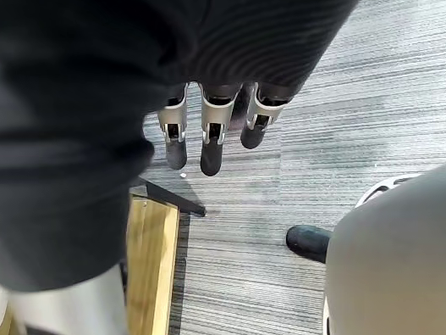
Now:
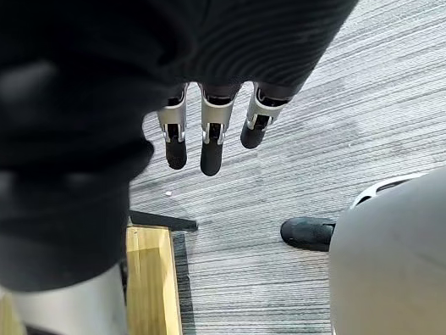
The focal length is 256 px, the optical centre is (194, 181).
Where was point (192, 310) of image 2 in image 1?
[182, 292]
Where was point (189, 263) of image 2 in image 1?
[190, 247]
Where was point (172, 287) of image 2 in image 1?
[169, 266]
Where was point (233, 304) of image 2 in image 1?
[223, 295]
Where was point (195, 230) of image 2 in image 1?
[202, 216]
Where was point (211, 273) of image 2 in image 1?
[208, 261]
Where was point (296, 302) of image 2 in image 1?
[286, 306]
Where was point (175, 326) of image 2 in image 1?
[164, 302]
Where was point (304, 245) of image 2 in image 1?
[307, 254]
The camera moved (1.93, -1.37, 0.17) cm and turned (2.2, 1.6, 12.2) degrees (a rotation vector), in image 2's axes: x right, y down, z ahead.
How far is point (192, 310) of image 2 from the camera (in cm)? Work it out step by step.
Match in image 1: (182, 292)
Lens distortion: small
Corrected for the turn = (182, 292) rotated by (-2.2, -1.6, -12.2) degrees = (200, 305)
Shift in x = 200 - 192 = 8 px, too small to triangulate
Estimated depth ~ 62.5 cm
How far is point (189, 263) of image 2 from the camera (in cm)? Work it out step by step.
Match in image 1: (190, 247)
Lens distortion: small
Corrected for the turn = (190, 247) rotated by (-2.2, -1.6, -12.2) degrees = (198, 258)
Shift in x = 198 - 189 = 9 px, too small to triangulate
Estimated depth ~ 65.0 cm
